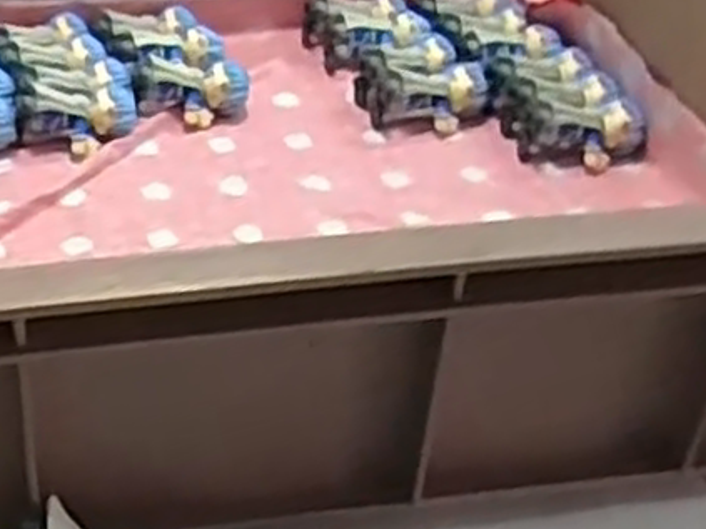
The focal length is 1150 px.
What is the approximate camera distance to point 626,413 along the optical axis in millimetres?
420

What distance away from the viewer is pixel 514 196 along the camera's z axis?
1.961ft

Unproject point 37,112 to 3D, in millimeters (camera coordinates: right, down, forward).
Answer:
(-163, -79, 578)

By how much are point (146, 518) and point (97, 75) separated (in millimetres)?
273

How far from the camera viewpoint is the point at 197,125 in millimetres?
616

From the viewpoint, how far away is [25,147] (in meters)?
0.58

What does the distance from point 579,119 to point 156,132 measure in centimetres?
21.5

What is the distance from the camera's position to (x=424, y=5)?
2.292 feet

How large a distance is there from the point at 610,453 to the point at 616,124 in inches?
9.52

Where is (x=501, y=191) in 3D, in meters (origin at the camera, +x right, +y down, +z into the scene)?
(0.071, -0.036, 0.600)

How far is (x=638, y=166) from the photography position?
2.048 feet

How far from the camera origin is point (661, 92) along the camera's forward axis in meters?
0.62

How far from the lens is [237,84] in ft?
2.03

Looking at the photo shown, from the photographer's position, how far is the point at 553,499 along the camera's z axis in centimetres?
45.7

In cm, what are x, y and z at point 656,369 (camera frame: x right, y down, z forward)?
(10.0, 3.6, 41.3)

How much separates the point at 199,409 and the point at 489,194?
0.24 m
